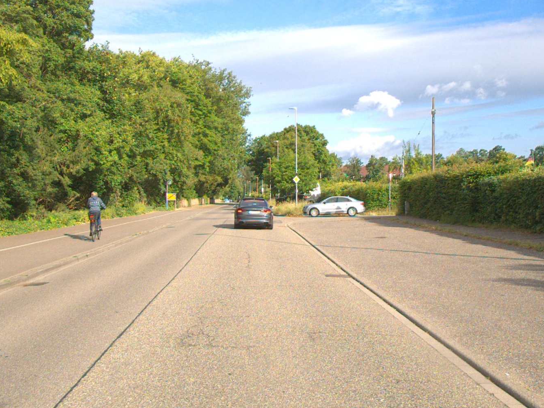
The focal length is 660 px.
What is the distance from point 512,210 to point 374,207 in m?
26.0

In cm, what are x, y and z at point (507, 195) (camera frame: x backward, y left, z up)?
(-2319, -827, 28)

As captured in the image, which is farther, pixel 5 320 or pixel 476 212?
pixel 476 212

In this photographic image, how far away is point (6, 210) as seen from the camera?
29.7 m

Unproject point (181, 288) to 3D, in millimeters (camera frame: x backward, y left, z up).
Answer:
(-11463, 1573, -1404)

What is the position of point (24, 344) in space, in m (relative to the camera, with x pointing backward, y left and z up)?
(-7.37, 2.76, -1.49)

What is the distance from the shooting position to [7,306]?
10.5m

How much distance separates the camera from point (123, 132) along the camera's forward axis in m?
40.0

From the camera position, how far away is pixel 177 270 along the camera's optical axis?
14.8 m

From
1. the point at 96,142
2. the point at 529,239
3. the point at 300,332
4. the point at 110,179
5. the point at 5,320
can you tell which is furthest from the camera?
the point at 110,179

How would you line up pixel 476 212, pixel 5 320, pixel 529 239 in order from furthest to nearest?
pixel 476 212 > pixel 529 239 > pixel 5 320

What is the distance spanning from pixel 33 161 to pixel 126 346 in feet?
79.8

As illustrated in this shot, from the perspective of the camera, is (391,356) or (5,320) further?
(5,320)

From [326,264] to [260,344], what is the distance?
924 cm

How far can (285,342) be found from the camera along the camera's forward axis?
23.8 ft

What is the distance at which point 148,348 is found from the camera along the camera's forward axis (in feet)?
22.5

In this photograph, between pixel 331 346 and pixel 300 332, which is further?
pixel 300 332

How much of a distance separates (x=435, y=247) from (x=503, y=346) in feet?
40.5

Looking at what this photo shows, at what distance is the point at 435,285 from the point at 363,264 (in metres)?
4.11

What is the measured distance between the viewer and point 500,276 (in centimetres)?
1267

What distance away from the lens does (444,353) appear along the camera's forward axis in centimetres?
684

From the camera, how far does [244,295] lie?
1080 centimetres

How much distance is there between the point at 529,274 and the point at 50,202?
2901 cm
